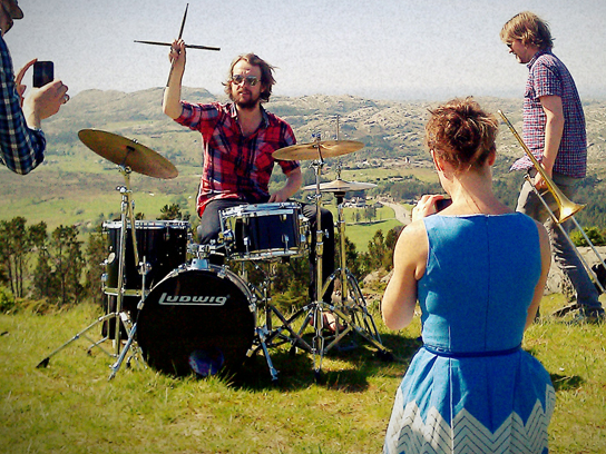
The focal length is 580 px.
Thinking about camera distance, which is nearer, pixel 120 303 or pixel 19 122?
pixel 19 122

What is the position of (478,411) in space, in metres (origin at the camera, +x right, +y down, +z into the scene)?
(0.55, 0.58, 1.93)

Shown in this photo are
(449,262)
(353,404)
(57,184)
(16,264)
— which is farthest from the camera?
(57,184)

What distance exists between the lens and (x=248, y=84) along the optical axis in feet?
16.1

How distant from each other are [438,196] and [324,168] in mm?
2486

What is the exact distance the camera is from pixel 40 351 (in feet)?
16.5

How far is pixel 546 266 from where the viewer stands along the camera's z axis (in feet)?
7.03

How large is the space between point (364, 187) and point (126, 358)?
2386 mm

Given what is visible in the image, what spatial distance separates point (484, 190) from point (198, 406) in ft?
8.26

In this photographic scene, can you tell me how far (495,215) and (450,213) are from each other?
14cm

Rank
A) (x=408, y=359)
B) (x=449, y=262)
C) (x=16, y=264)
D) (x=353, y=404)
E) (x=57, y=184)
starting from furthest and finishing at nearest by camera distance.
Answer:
(x=57, y=184)
(x=16, y=264)
(x=408, y=359)
(x=353, y=404)
(x=449, y=262)

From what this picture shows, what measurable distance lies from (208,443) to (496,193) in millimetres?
2138

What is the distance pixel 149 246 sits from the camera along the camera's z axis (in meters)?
4.58

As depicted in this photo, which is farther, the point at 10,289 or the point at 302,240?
the point at 10,289

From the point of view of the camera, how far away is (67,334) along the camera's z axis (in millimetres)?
5654

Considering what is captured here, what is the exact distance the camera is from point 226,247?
4272 mm

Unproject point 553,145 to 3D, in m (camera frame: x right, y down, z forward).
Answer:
(1.96, -0.65, 4.68)

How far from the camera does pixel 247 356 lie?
446 cm

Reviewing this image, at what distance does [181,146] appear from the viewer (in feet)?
36.7

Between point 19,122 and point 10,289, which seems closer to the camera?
point 19,122

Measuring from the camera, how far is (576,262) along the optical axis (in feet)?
17.0

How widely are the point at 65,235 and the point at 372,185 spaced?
23.1ft

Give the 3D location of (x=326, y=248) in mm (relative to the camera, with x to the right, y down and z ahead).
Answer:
(201, 183, 5024)
